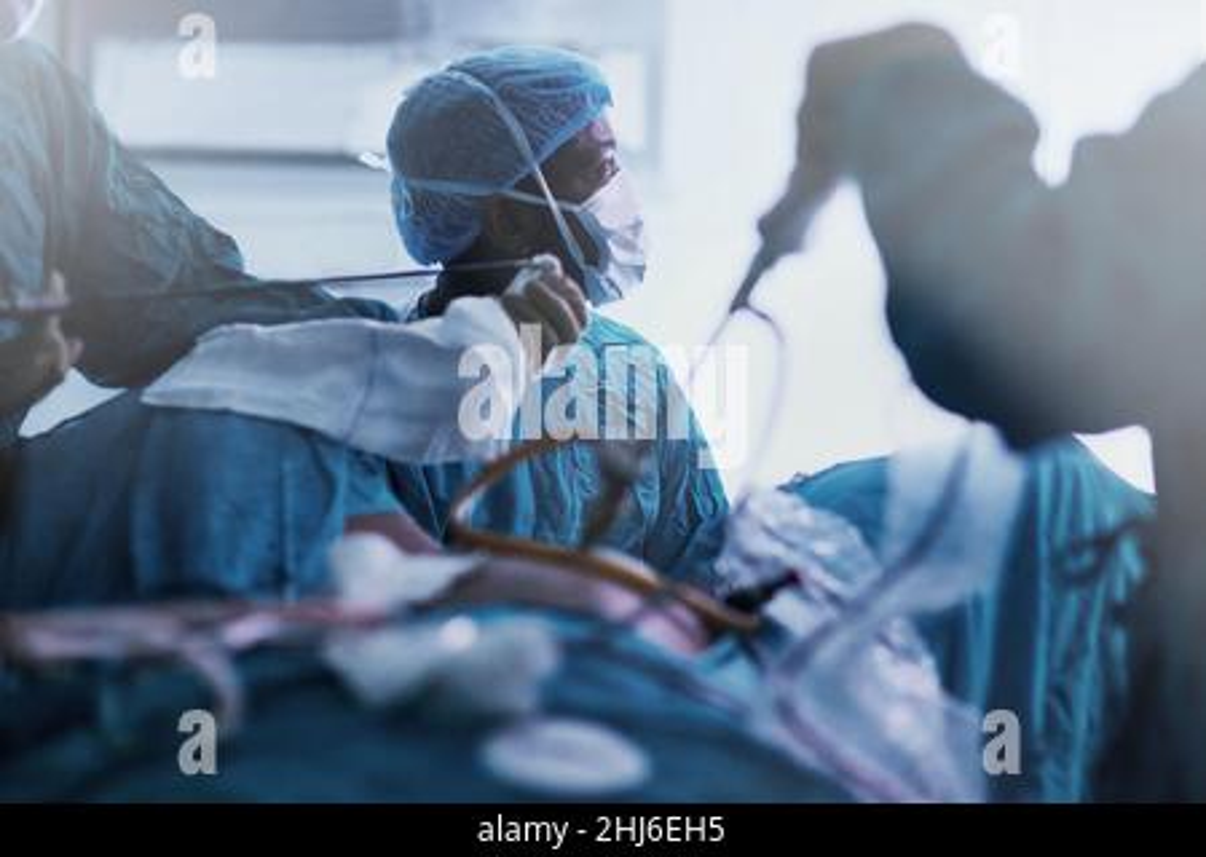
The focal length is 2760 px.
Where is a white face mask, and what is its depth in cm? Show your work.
Location: (604, 237)
Edges: (588, 199), (631, 293)
Size in the image = √((631 − 588)² + (293 − 199)²) = 103 px
Real size ≈ 10.4 cm
Distance = focal length × real size ÷ size in the image = 2760 × 10.4 ÷ 103 = 278.7 cm
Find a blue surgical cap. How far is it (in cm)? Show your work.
Location: (481, 137)
Edges: (397, 218), (577, 54)
Size in the image = √((577 − 397)² + (218 − 54)²) = 244 px
Real size ≈ 24.5 cm
Distance = focal length × real size ÷ size in the image = 2760 × 24.5 ÷ 244 = 277.1 cm
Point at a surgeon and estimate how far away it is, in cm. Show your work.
Location: (582, 215)
Edges: (475, 54), (641, 558)
Size in the image = √((641 − 475)² + (558 − 54)²) = 531 px
Real size ≈ 53.5 cm
Distance = focal length × real size ÷ size in the image = 2760 × 53.5 ÷ 531 = 278.1 cm
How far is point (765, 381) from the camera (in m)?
2.470
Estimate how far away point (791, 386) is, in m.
2.444
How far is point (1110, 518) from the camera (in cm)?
231.4
